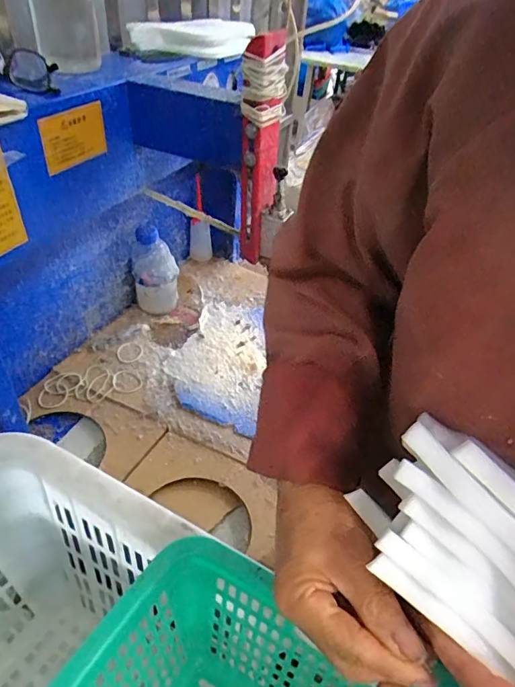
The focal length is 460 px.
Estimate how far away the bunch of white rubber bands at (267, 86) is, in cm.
53.6
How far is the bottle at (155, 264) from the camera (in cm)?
92.3
